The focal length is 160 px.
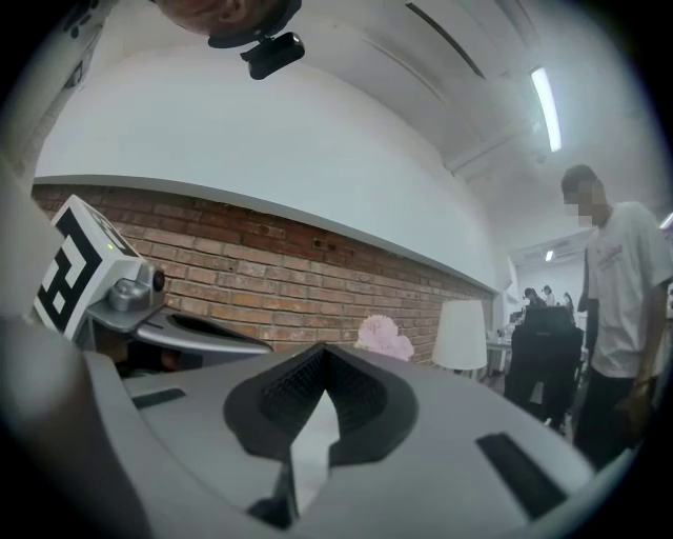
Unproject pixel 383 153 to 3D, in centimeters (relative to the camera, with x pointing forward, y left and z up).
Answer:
(89.2, -36.3, 77.2)

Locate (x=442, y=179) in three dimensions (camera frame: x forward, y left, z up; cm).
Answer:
(130.4, -116.6, 92.0)

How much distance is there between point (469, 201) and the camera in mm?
1666

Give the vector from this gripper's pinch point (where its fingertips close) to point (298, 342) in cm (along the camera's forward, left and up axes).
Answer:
(49.8, 11.8, -24.7)

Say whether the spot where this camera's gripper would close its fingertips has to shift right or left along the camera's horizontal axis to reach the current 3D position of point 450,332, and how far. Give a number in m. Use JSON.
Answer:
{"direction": "right", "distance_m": 0.333}

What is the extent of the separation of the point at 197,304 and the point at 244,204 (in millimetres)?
409

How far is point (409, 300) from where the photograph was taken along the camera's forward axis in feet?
3.05

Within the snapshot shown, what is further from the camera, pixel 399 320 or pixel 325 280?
pixel 399 320

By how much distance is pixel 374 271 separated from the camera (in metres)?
0.84

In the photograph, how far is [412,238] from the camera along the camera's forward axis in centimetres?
82.8

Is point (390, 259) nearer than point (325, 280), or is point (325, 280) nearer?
point (325, 280)

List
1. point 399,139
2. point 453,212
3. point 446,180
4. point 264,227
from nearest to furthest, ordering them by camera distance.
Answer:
point 264,227, point 399,139, point 453,212, point 446,180

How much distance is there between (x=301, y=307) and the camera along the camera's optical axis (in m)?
0.64

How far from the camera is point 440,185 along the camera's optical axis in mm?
1228

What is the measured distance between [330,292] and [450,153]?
2532 mm

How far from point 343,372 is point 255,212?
691mm

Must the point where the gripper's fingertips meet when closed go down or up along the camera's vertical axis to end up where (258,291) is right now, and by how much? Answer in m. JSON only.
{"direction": "down", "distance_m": 0.033}

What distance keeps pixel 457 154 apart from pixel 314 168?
197.9 centimetres

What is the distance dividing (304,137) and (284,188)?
0.35m

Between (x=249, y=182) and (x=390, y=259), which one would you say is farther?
(x=390, y=259)

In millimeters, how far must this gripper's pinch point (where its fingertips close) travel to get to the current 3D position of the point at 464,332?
428

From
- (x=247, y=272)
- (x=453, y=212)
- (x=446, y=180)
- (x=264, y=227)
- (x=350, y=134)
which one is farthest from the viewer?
(x=446, y=180)

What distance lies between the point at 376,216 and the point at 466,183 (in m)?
2.46

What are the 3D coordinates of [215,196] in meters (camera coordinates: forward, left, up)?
(0.478, 0.416, 0.265)

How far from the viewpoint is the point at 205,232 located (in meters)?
0.52

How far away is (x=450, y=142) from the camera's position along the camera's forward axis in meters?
1.44

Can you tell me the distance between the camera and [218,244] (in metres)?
0.54
